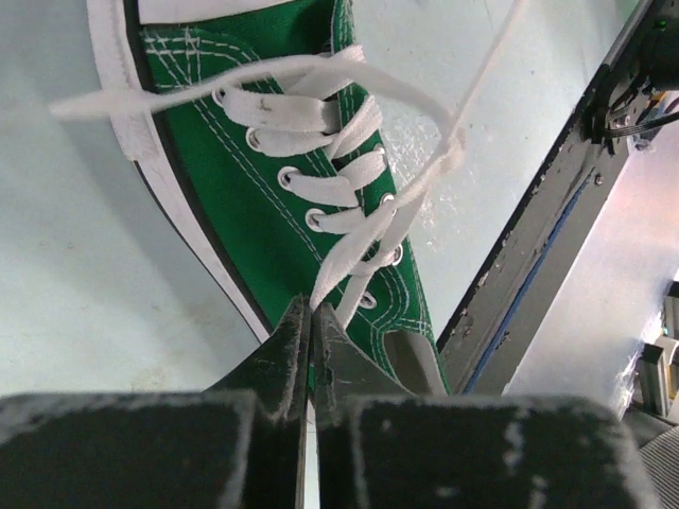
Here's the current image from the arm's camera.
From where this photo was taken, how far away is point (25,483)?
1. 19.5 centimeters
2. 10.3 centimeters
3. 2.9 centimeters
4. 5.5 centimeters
3
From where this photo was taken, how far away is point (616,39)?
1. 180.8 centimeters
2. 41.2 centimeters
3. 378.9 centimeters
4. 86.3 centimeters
2
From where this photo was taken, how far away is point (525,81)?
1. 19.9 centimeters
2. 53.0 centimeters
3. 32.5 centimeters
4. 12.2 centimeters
3
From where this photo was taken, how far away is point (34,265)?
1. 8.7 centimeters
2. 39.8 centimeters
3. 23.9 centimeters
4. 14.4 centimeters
4
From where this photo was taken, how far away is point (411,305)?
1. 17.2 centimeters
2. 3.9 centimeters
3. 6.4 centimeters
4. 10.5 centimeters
1
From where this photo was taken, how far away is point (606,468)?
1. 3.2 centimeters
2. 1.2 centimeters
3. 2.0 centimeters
1
